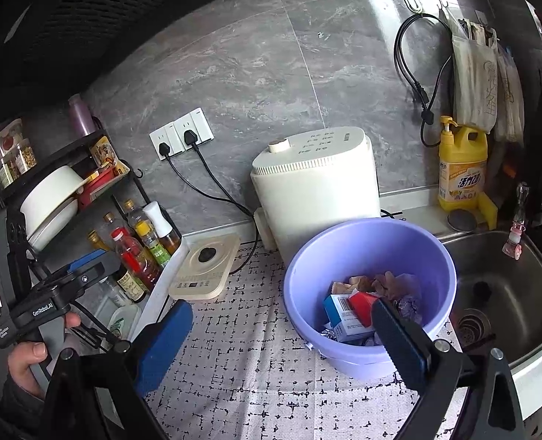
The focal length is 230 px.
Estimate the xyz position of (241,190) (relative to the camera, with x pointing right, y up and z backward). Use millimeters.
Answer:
(-79, 79, -602)

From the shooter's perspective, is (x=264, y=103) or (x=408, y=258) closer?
(x=408, y=258)

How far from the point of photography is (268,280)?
1.627 feet

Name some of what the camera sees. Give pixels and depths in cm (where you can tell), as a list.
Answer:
- purple bucket [370, 247]: 30.6 cm
- red carton [362, 303]: 25.6 cm
- white air fryer [314, 188]: 31.1 cm
- yellow detergent bottle [462, 166]: 37.4 cm
- steel sink [503, 288]

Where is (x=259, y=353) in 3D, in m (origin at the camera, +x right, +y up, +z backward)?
(-0.023, -0.233, -0.349)

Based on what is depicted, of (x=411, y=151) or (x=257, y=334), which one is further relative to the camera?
(x=411, y=151)

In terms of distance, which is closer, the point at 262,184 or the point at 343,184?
the point at 343,184

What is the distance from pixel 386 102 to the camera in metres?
0.415

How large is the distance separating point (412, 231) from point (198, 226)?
603mm

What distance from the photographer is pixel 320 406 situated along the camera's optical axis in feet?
0.775

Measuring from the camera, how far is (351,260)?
0.321 m

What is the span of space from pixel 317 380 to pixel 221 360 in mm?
182

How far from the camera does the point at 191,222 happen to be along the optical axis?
0.687 meters

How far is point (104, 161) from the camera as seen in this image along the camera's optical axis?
55.7 cm

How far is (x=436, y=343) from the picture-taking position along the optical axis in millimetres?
59

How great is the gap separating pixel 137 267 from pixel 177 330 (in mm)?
559

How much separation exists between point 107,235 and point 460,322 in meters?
1.039

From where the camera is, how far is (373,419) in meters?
0.192
